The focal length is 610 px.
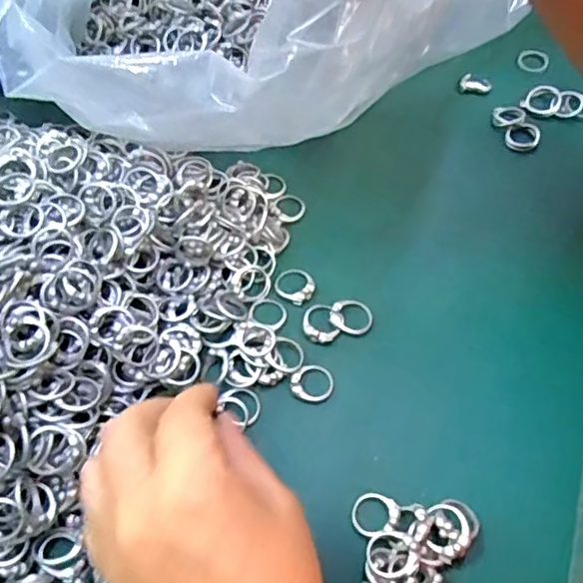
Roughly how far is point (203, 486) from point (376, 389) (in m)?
0.14

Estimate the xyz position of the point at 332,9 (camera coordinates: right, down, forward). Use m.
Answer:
(0.016, -0.111, 0.241)

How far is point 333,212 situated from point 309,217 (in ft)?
0.05

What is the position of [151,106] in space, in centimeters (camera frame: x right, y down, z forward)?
(-7.3, -9.7, 31.8)

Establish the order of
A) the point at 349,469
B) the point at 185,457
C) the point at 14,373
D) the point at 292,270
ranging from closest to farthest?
the point at 185,457, the point at 14,373, the point at 349,469, the point at 292,270

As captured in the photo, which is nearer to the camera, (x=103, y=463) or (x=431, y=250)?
(x=103, y=463)

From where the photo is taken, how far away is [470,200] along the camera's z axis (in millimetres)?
381

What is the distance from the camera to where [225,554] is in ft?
0.65

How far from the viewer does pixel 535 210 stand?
375mm

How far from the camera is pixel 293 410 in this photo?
1.035 feet

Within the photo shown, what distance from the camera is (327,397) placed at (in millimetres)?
318

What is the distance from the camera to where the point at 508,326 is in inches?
13.24

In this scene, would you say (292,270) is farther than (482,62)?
No

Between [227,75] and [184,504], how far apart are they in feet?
0.58

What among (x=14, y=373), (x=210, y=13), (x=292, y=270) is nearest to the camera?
(x=14, y=373)

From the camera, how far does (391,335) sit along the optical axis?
0.34 metres

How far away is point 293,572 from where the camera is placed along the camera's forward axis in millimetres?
206

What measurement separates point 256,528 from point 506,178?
27.8cm

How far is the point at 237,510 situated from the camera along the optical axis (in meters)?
0.21

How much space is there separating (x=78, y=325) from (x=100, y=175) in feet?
0.30

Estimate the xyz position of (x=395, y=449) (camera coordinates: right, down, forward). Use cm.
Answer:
(5.2, 7.9, 30.4)

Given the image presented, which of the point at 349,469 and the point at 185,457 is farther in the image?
the point at 349,469

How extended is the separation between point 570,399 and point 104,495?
0.23 m
